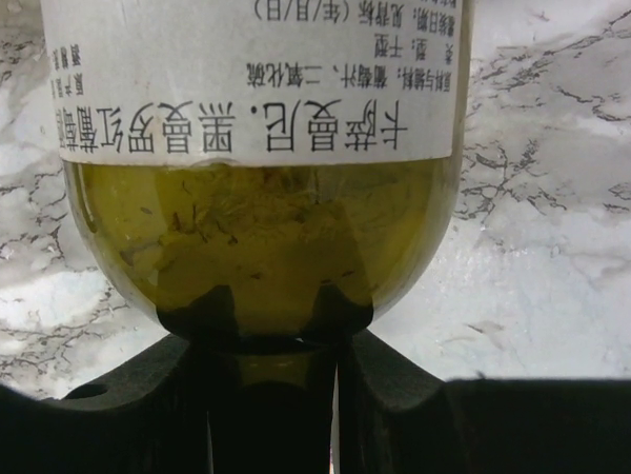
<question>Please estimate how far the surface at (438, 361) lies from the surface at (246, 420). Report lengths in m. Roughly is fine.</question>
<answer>~0.12m</answer>
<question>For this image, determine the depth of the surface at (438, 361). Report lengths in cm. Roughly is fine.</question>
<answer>~20cm</answer>
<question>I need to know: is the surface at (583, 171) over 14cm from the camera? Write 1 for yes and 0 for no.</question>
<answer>1</answer>
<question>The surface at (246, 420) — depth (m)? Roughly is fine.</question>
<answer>~0.10m</answer>
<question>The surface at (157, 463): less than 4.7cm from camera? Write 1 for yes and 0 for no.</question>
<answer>0</answer>
